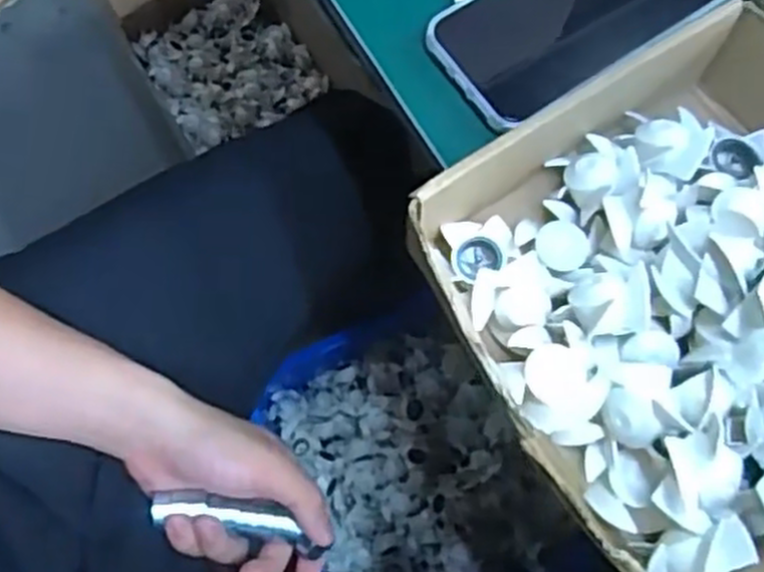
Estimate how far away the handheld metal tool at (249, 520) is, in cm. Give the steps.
Edges: (150, 511), (328, 546)
Physical size across the view ≈ 11.3 cm
Apparent size = √((328 − 150)² + (546 − 511)²) = 181 px
Focal length ≈ 790 px
Depth = focal length × physical size ÷ apparent size = 790 × 11.3 ÷ 181 = 49.3 cm
